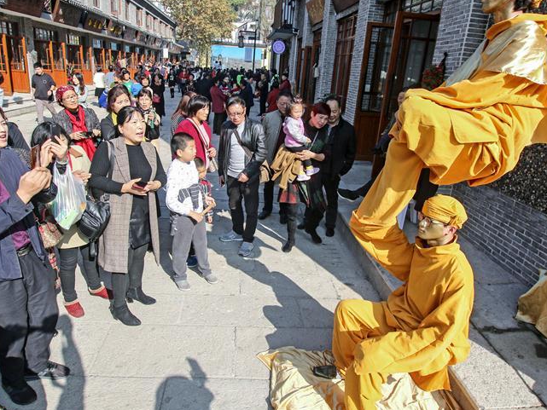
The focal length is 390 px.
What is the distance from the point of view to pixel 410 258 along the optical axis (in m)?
2.73

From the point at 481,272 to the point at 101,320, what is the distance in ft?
12.8

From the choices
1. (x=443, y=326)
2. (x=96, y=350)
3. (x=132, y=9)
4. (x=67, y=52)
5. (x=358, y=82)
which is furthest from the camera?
(x=132, y=9)

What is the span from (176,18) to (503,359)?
42004 mm

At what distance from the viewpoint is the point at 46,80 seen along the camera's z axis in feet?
34.7

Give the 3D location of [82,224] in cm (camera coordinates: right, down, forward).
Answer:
(-156, 16, 310)

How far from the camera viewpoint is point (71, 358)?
122 inches

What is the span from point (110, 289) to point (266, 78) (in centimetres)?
1717

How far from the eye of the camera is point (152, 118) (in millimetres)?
6864

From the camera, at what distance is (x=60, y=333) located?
3343 mm

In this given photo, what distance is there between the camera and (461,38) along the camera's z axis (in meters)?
5.07

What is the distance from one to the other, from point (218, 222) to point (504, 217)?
3.72 metres

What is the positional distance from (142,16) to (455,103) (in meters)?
41.7

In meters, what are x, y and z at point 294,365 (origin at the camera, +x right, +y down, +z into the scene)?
(0.15, 1.24, 3.13)

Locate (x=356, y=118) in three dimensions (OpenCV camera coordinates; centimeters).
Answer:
(173, -186, 848)

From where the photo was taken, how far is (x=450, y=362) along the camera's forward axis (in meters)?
2.55

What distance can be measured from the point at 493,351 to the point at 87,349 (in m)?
3.22

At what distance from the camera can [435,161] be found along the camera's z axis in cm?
183

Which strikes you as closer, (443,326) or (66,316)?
(443,326)

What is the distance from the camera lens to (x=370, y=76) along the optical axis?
8.66m

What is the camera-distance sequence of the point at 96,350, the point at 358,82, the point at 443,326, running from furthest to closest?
the point at 358,82 > the point at 96,350 > the point at 443,326

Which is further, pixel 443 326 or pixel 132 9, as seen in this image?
pixel 132 9

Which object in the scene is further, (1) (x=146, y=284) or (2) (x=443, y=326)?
(1) (x=146, y=284)
